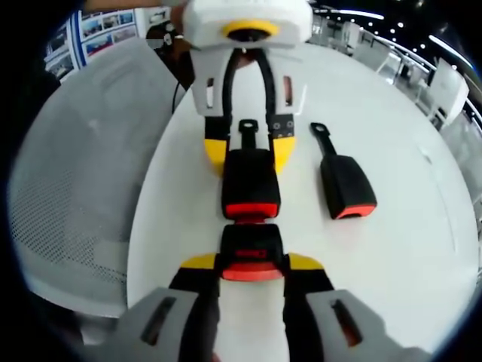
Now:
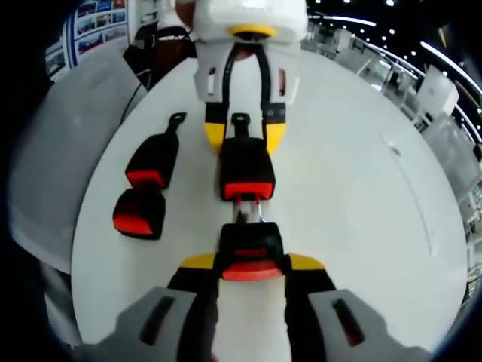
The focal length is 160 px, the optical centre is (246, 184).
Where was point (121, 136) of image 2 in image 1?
[173, 142]
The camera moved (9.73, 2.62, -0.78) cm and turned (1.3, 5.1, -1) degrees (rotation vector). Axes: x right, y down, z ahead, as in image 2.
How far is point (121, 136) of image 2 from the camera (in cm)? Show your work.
In image 1: (173, 142)
Lens distortion: too large to triangulate
Depth ≈ 21.1 cm
